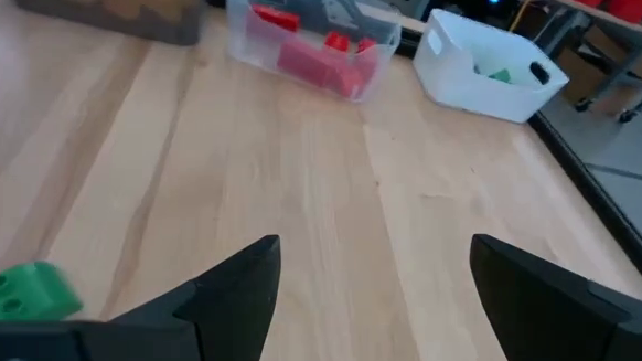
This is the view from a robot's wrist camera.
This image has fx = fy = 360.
Fingertips: closer than 20 in to the green block located at 31,295? (Y/N)
Y
